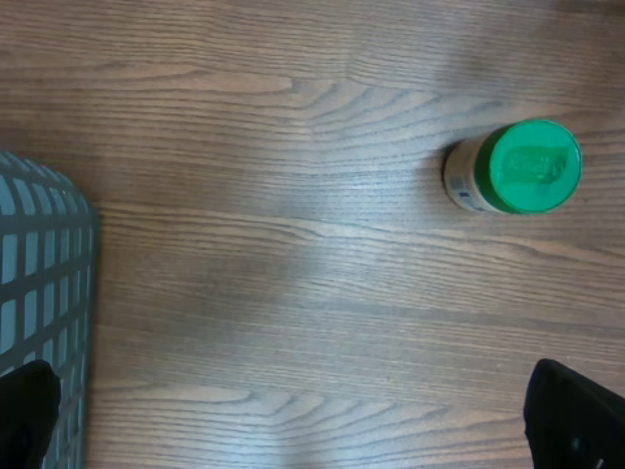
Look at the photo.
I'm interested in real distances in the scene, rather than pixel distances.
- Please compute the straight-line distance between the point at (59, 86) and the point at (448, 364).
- 43.2 cm
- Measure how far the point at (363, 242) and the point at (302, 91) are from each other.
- 14.4 cm
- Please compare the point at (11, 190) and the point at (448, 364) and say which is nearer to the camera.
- The point at (11, 190)
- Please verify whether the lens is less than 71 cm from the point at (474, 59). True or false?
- True
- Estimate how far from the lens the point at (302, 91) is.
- 37.2 cm
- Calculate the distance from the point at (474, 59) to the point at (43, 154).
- 39.1 cm
